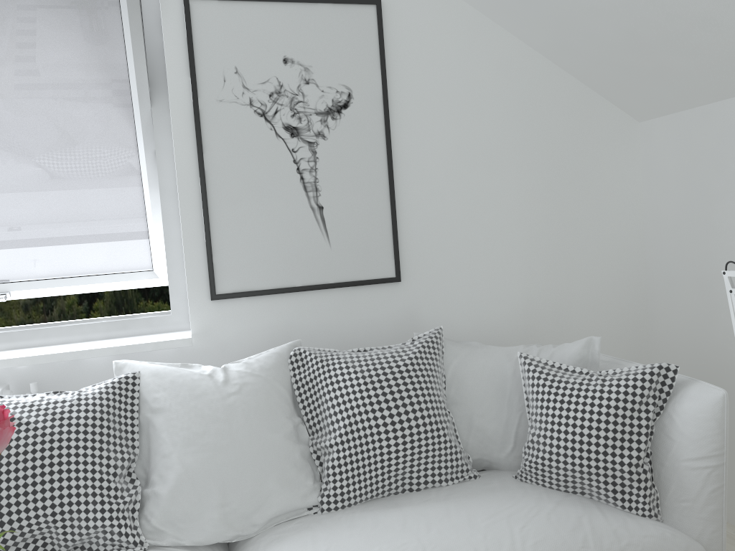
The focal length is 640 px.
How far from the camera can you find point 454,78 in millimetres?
2510

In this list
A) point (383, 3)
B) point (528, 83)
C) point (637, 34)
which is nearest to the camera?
point (637, 34)

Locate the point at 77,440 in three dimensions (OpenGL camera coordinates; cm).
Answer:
(-78, -44, -171)

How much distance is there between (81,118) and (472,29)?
1525mm

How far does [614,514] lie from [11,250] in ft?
7.64

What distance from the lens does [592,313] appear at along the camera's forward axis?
2739mm

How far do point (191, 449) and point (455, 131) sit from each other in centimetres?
154

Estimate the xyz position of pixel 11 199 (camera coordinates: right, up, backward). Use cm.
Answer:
(-134, 28, -239)

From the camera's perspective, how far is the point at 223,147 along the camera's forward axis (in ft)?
7.43

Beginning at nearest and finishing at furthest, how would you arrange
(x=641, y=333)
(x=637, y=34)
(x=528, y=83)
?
(x=637, y=34), (x=528, y=83), (x=641, y=333)

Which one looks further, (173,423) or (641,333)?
(641,333)

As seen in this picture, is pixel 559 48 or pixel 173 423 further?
pixel 559 48

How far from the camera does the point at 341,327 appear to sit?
2426 mm

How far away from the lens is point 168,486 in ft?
5.65

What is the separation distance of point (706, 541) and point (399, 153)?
63.2 inches

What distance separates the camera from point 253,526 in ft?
5.74

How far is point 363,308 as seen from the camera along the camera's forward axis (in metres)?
2.45

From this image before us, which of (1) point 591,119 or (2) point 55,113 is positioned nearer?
(2) point 55,113

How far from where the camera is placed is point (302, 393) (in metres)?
1.97

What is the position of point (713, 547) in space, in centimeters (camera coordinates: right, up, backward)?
(90, -71, -166)

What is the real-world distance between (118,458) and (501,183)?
5.67ft

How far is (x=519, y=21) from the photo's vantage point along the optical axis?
97.1 inches

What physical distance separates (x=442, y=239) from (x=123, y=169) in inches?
49.9
